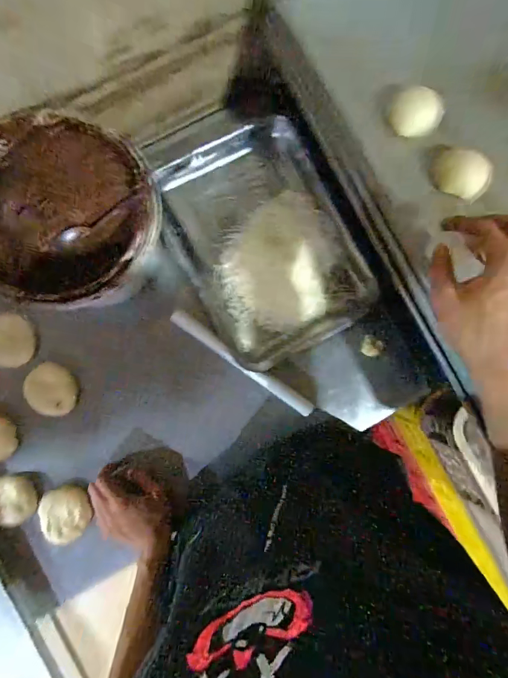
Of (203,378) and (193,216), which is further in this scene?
(203,378)

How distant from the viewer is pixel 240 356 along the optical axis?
602 millimetres

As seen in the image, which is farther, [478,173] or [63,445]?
[63,445]

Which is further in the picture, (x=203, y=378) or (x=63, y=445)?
(x=203, y=378)

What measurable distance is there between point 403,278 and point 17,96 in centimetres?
63.5

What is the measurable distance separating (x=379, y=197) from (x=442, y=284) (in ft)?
0.657

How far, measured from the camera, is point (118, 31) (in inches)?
16.49

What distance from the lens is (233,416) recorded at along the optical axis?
2.335ft

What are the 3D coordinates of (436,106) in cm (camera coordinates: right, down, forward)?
(20.4, -26.1, 43.8)

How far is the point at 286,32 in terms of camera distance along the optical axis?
1.546ft

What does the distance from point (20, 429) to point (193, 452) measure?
0.884 ft

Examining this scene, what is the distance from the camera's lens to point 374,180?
49.0 cm

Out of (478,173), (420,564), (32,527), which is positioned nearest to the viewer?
(420,564)

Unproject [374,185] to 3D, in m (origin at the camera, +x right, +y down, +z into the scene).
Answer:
(0.152, -0.192, 0.492)

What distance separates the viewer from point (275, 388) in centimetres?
60.2

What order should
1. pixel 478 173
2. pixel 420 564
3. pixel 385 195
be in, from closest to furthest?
pixel 420 564
pixel 478 173
pixel 385 195

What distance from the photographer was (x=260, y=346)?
608mm

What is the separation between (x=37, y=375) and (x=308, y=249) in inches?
17.69

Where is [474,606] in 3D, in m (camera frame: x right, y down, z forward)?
(0.175, 0.212, 0.309)

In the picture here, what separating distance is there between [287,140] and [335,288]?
0.242 meters

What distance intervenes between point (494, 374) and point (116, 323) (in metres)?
0.501

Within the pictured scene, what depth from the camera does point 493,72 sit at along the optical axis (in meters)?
0.502

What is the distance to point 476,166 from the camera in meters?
0.440
